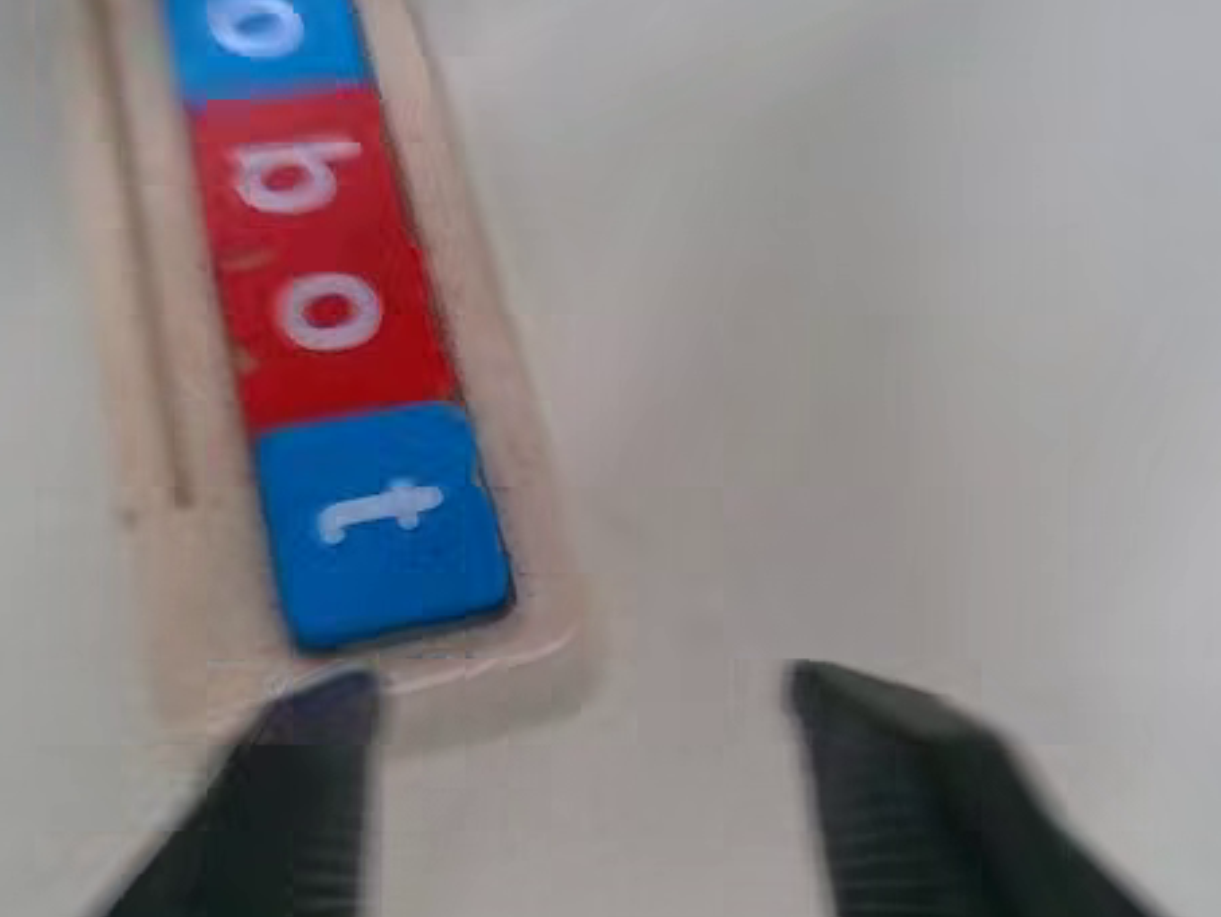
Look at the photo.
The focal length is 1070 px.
depth order the blue block at (248, 30) vs the blue tile at (385, 547) - farther: the blue block
the blue tile at (385, 547) est. width: 3 cm
